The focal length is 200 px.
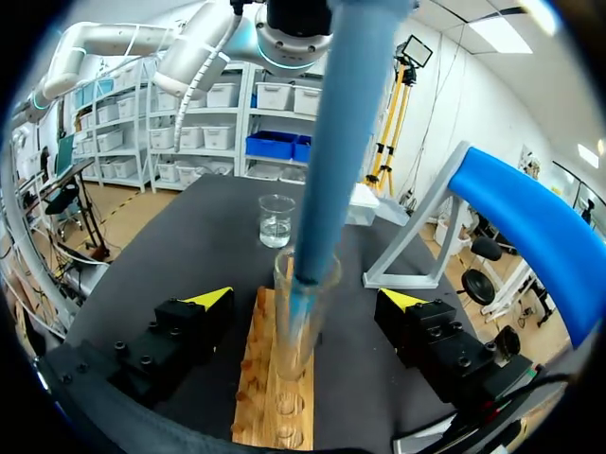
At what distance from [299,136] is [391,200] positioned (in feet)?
5.66

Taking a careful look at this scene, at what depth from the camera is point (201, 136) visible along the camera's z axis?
1686 mm

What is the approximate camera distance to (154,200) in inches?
69.32

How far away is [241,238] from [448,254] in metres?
0.39

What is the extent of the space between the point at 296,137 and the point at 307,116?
1.757 ft

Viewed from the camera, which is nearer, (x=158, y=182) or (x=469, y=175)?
(x=469, y=175)

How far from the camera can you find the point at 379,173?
1.85m

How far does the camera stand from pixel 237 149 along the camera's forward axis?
167.0 cm

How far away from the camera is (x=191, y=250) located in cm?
32.4

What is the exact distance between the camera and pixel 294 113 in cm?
147.0

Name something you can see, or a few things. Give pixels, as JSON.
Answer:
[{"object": "beaker", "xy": [276, 220]}, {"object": "test tube", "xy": [305, 323]}]

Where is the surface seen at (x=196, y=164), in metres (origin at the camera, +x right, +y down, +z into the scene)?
(-1.225, -0.632, 1.908)

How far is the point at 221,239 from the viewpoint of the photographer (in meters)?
0.37

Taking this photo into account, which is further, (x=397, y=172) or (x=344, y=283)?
(x=397, y=172)

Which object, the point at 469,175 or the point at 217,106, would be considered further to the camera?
the point at 217,106

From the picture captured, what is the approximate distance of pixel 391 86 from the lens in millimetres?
1309

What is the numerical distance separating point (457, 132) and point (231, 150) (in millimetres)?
2787

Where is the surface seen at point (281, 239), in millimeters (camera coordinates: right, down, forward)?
(-48, 35, 371)
